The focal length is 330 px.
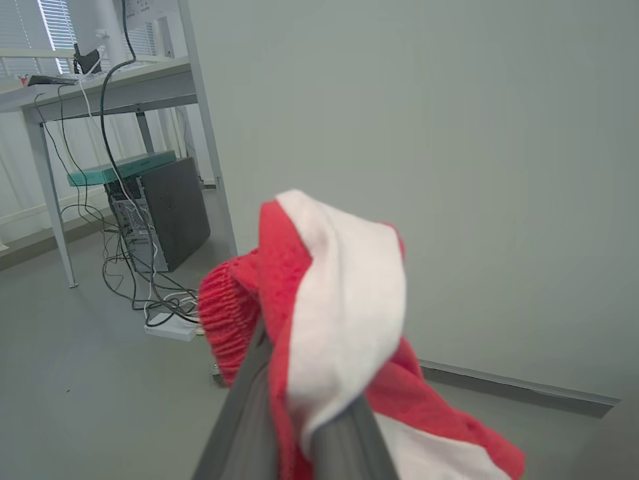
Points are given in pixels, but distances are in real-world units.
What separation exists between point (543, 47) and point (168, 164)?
4.985ft

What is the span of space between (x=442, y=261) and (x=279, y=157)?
39.6cm

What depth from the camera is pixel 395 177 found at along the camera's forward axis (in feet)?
2.08

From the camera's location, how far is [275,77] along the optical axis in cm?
64.2

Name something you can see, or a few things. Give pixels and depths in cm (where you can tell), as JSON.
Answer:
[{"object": "cloth", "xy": [347, 301]}, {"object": "dark computer case", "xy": [168, 207], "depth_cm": 152.6}]

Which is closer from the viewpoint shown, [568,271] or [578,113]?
[578,113]

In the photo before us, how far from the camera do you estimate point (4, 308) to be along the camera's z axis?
128.3 cm

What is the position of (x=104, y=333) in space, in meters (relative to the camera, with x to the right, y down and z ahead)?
(-0.768, 0.330, 1.073)

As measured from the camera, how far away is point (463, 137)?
568 mm

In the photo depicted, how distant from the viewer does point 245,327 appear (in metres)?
0.10

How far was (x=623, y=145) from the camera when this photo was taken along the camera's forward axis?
0.50 m

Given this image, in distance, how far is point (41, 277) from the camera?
1.56 metres

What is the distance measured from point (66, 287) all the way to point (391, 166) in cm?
161.0

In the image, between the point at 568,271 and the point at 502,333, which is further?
the point at 502,333

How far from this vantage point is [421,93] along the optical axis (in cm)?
56.8

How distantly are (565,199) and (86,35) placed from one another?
134.2 cm

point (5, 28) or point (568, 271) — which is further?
point (5, 28)

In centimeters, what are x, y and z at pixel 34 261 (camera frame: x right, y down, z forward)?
(-172.0, 12.0, 180.0)
